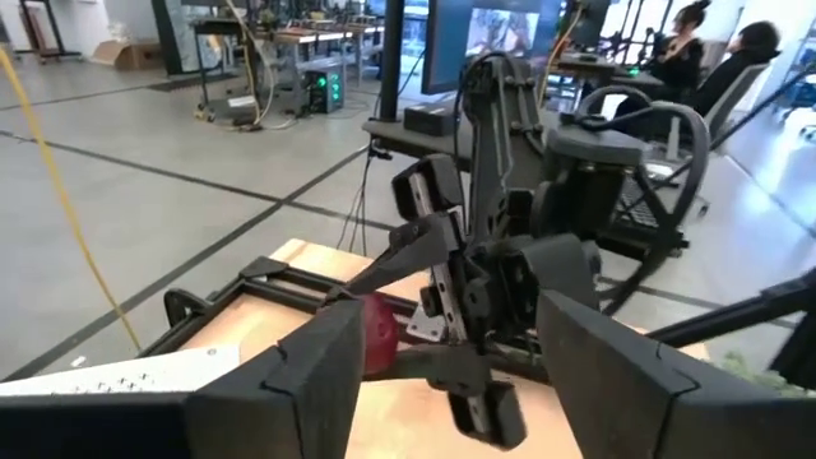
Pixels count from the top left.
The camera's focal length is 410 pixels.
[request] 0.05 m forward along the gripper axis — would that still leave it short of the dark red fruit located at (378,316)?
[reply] yes
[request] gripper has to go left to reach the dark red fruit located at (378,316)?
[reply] yes
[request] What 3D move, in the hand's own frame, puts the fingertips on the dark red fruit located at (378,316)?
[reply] left by 0.028 m, then down by 0.060 m, then forward by 0.092 m
